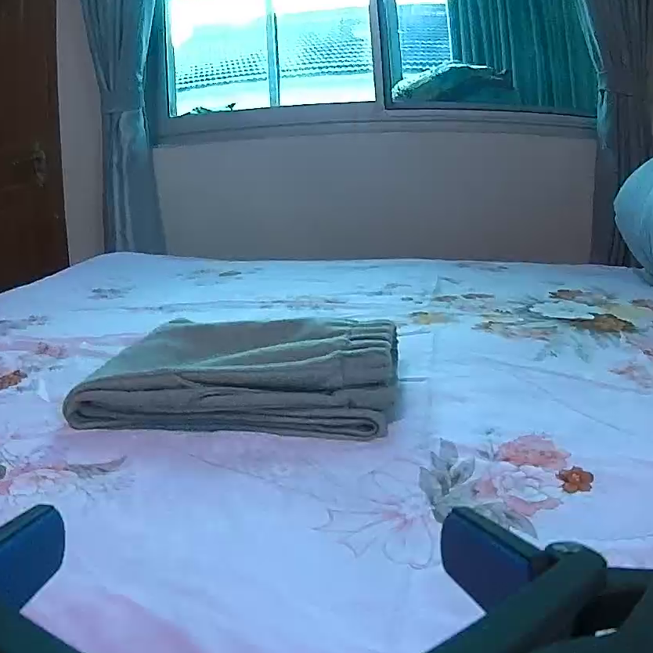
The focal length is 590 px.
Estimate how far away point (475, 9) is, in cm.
173.4
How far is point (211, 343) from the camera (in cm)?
63.9
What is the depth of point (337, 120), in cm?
184.8
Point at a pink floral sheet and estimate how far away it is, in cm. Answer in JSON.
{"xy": [567, 398], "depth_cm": 54.2}
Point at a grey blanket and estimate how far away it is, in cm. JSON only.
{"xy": [293, 377], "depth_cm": 52.2}
